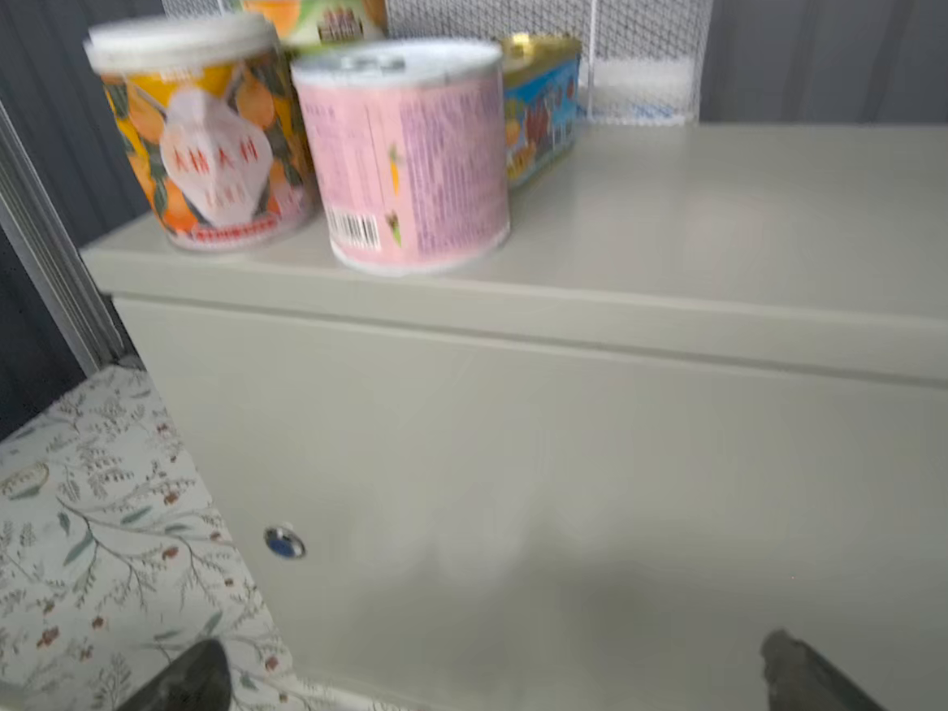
- Are my fingertips within 7 centimeters of the pink can @ x=402, y=101? Answer in JSON.
- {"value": false}
- Are my fingertips within 10 centimeters of the yellow can @ x=196, y=78? Answer in JSON.
- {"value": false}
